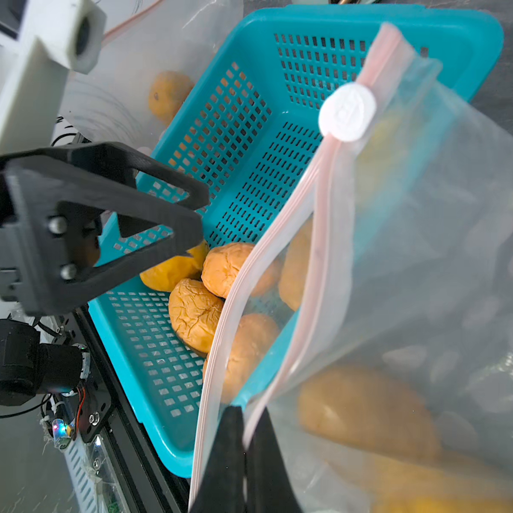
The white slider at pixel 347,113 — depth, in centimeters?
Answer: Approx. 8.8 centimeters.
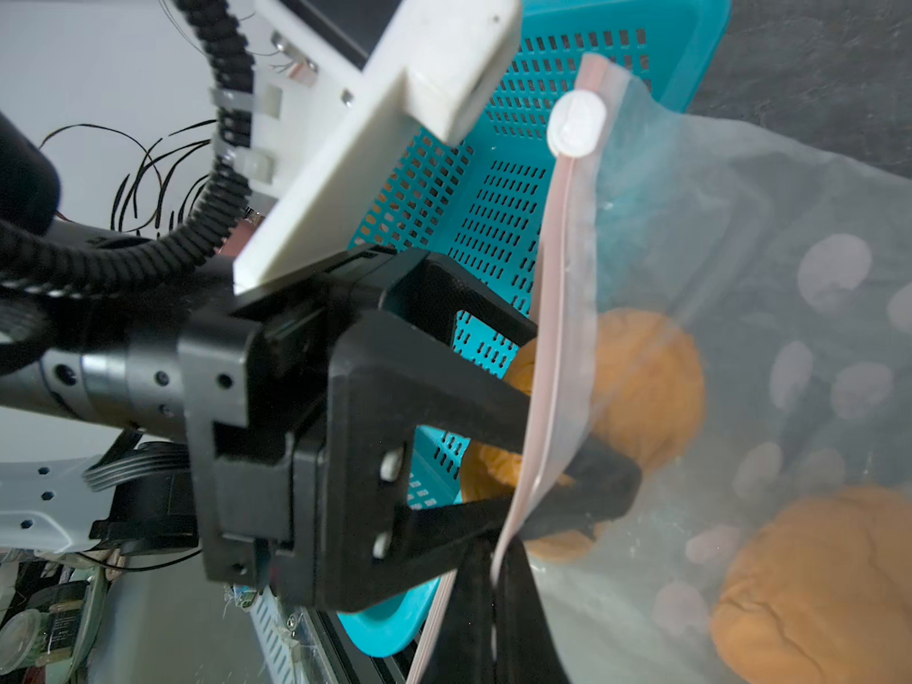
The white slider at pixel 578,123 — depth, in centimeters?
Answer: Approx. 9.9 centimeters.
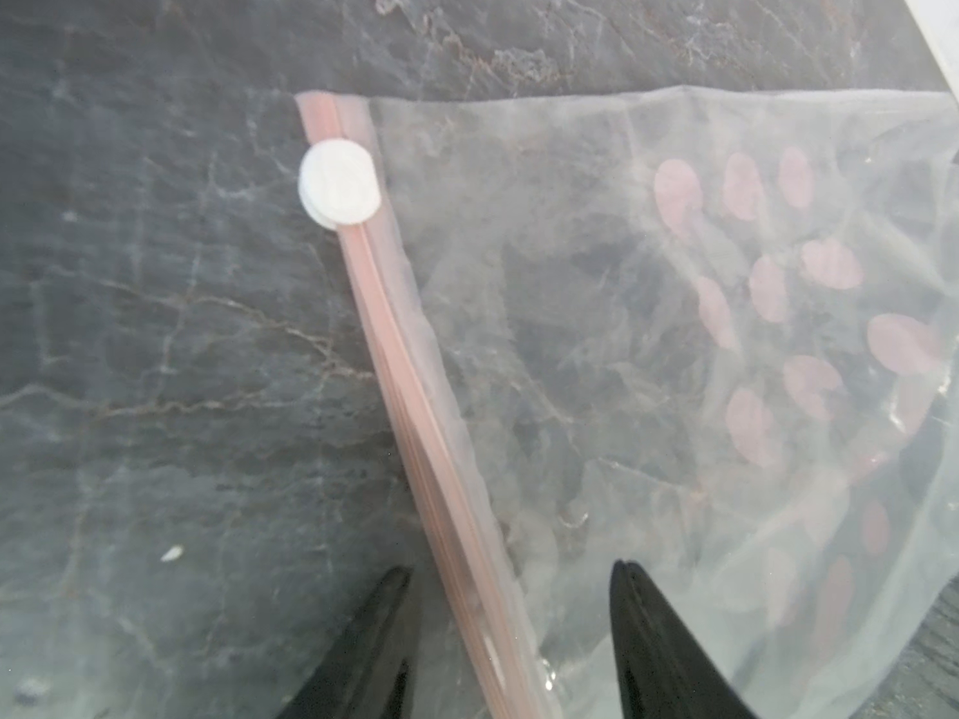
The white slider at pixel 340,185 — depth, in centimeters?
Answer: Approx. 9.3 centimeters.
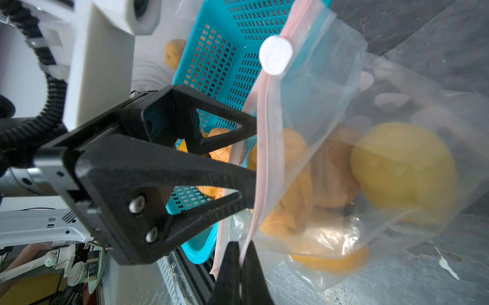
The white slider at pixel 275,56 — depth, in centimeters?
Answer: Approx. 8.0 centimeters.
